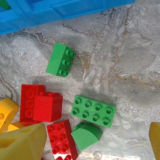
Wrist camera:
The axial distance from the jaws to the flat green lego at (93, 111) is 84 millimeters.
